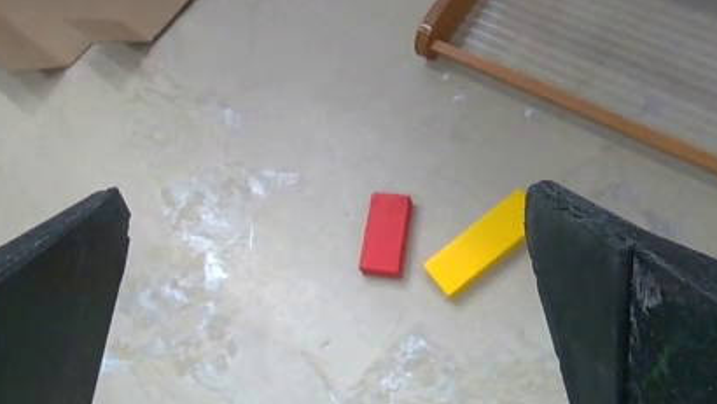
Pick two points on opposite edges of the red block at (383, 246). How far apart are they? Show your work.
True span: about 5.9 cm
Edge pixels: (379, 276), (391, 194)
Span in the image = sqrt((391 - 379)^2 + (276 - 194)^2) = 83 px
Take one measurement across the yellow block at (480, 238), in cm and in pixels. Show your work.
True span: about 2.9 cm
Edge pixels: (471, 226), (498, 260)
Span in the image = sqrt((498 - 471)^2 + (260 - 226)^2) = 43 px
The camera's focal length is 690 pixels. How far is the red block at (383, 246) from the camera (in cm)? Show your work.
Depth = focal length * true span / span in the image = 690 * 5.9 / 83 = 49.0 cm
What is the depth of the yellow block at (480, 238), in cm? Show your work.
Depth = focal length * true span / span in the image = 690 * 2.9 / 43 = 46.5 cm
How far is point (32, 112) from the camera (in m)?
0.65
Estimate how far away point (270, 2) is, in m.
0.64
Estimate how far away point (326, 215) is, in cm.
51.8
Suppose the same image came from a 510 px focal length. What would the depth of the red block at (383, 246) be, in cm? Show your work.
Depth = focal length * true span / span in the image = 510 * 5.9 / 83 = 36.3 cm
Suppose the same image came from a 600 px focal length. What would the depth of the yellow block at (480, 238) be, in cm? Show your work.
Depth = focal length * true span / span in the image = 600 * 2.9 / 43 = 40.5 cm
